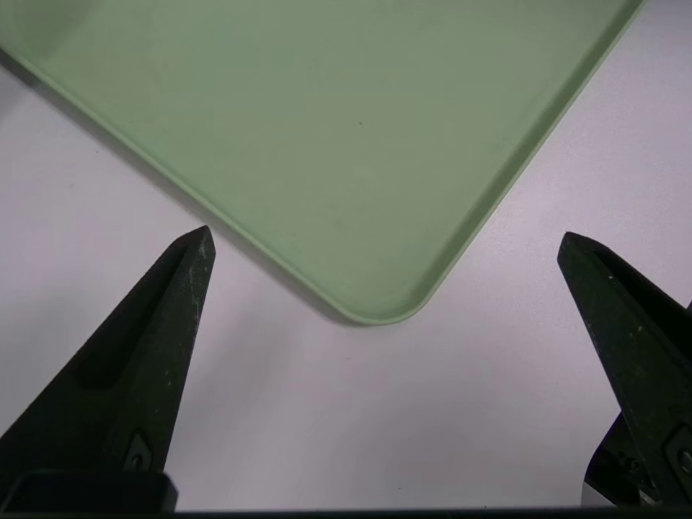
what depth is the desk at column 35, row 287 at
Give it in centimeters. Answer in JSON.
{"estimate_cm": 22.9}
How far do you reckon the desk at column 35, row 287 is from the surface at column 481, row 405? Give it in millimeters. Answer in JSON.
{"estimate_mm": 242}
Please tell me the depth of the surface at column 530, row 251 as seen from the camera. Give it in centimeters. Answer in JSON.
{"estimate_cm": 26.9}
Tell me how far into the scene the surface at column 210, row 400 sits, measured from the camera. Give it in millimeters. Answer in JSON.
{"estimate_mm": 239}
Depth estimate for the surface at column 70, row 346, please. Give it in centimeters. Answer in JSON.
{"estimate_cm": 23.0}
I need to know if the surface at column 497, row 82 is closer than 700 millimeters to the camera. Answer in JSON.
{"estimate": true}
